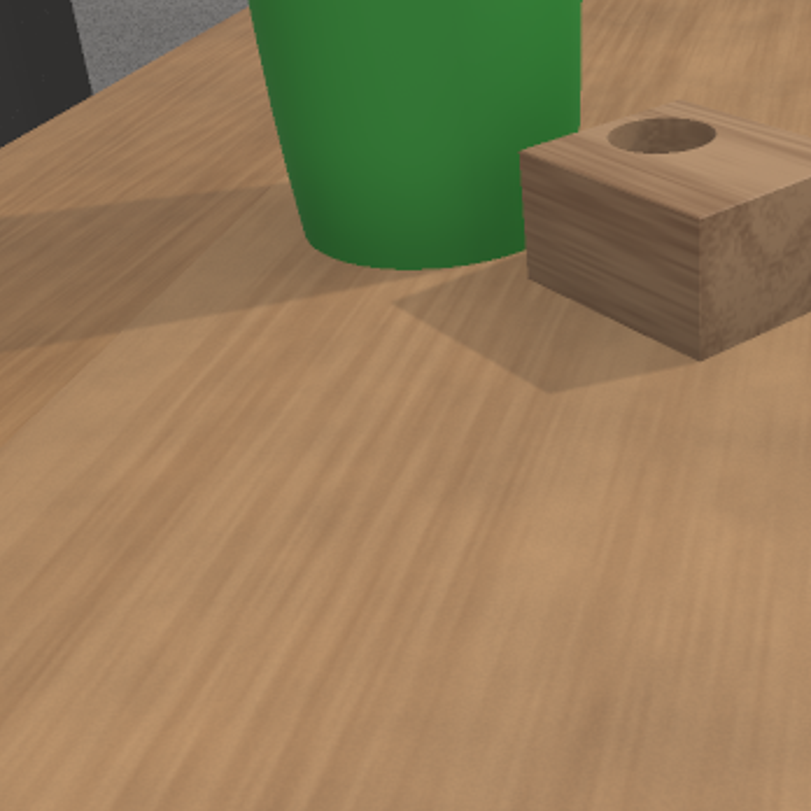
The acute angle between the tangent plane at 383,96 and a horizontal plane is 87°.
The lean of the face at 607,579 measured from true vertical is 90°.
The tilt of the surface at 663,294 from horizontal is 90°.
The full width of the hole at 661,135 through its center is 31 mm.
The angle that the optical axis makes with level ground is 29°.
